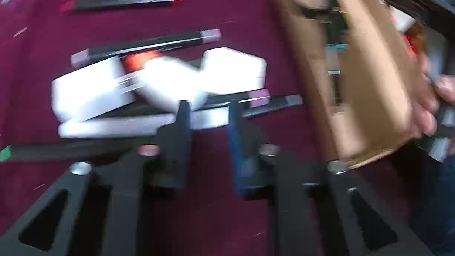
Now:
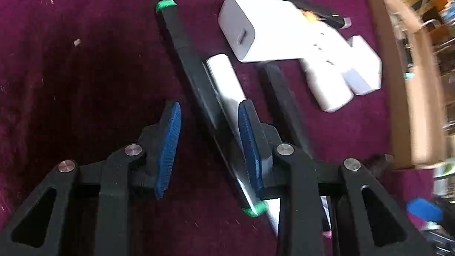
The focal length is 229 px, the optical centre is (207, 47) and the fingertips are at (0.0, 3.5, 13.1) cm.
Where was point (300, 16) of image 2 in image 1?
[117, 69]
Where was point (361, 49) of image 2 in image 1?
[220, 61]
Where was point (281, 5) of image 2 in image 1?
[96, 68]
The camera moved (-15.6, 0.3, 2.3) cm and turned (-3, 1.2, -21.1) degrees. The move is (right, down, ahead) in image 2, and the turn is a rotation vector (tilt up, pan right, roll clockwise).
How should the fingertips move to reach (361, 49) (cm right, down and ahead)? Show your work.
Match in image 1: (220, 61)
Lens distortion: too large to triangulate
Depth ≈ 20.0 cm
Right of the camera ≈ 16.1 cm
Down from the camera ≈ 0.2 cm
Offset = (right, down, depth) − fingertips = (16.1, 0.2, 20.0) − (0.0, 3.5, 13.1) = (16.1, -3.3, 6.9) cm
Between the fingers? no
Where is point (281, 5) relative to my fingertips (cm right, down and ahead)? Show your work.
Match in image 1: (96, 68)
Lens distortion: noticeable, but triangulation still works here
Without the rotation = (96, 68) rotated by (3, -1.2, 21.1) degrees = (92, 14)
Parallax in x = 92 − 281 = -189 px
Pixels from centre = 92 − 207 = -115 px
Depth = (focal length × move right − pixels from centre × move ahead) ÷ parallax = (229 × (-15.6) − (-115) × 2.3) ÷ (-189) = (-3572.4 − (-264.5)) ÷ (-189) = -3307.9 ÷ (-189) = 17.5 cm
Right of the camera ≈ 5.9 cm
Down from the camera ≈ -3.4 cm
Offset = (right, down, depth) − fingertips = (5.9, -3.4, 17.5) − (0.0, 3.5, 13.1) = (5.9, -6.9, 4.4) cm
Between the fingers? no
